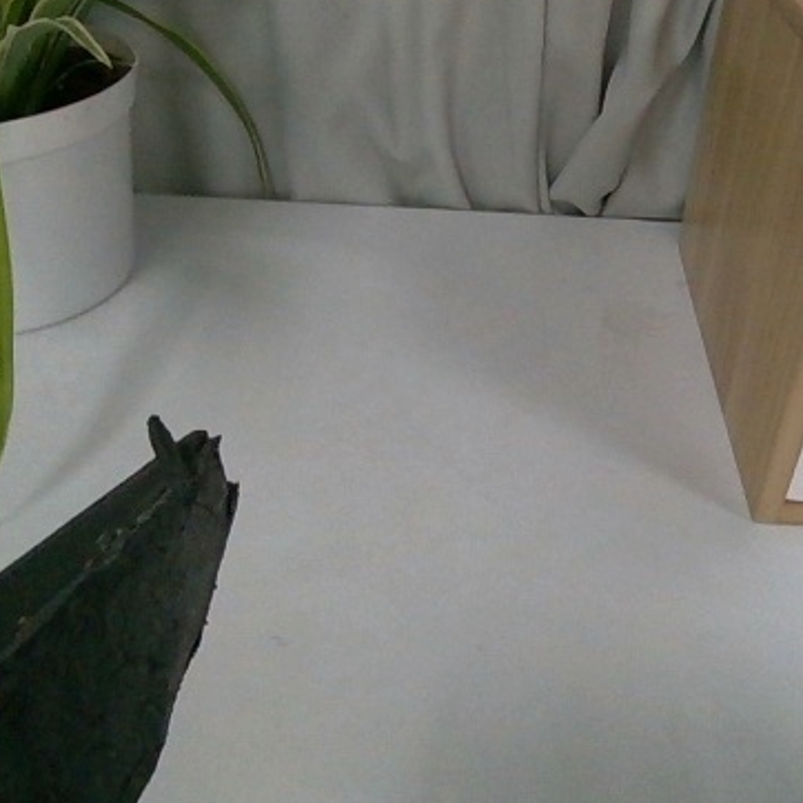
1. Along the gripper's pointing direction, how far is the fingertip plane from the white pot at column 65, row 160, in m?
0.355
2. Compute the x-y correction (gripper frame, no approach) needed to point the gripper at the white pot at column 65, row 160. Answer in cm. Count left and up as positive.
(23.4, -9.6)
